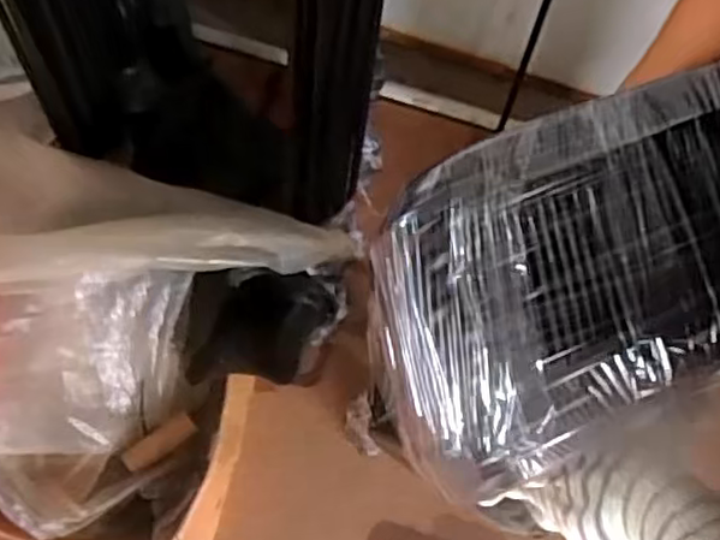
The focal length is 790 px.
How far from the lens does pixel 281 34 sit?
143.0cm

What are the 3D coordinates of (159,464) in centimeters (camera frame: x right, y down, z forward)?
(-26.4, 25.6, 101.5)

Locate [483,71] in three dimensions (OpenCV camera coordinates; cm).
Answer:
(20.2, -32.0, 133.9)

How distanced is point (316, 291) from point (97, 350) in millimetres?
286

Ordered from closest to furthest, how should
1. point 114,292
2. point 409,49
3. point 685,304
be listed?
point 685,304
point 114,292
point 409,49

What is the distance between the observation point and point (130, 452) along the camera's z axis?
3.366 ft

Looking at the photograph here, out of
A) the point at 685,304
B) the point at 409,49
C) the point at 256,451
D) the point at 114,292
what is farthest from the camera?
the point at 409,49

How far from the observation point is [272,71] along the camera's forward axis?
135.4 centimetres

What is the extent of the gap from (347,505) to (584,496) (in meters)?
0.86

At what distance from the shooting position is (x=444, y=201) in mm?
332

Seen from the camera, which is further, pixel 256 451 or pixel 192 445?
pixel 256 451

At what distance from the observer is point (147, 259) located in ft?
2.91

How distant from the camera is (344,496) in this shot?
3.808 ft

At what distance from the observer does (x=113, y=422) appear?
1.00m

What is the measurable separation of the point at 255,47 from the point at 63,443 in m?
0.74

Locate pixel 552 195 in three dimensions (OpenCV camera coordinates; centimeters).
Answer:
(7.6, -2.9, 31.7)

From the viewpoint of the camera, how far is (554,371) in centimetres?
30.4

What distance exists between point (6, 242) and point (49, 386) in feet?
0.61

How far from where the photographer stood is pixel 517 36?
1.24 metres

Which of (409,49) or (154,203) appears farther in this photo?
(409,49)

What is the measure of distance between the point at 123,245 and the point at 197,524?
425 mm

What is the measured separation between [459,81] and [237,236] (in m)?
0.58
